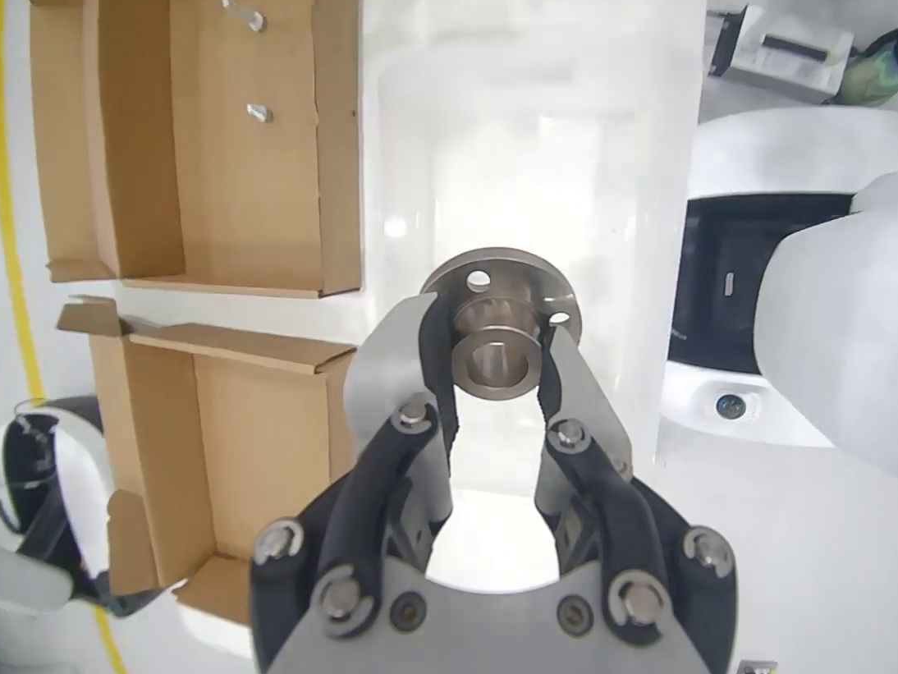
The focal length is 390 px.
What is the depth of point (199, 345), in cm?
34.2
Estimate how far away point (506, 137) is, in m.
0.32
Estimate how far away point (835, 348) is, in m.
0.25
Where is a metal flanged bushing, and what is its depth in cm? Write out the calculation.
Location: (505, 298)
Endpoints: (483, 250), (532, 388)
Apparent size = sqrt((532 - 483)^2 + (388 - 250)^2) = 146 px
True size: about 4.7 cm
Depth = focal length * true size / apparent size = 390 * 4.7 / 146 = 12.6 cm
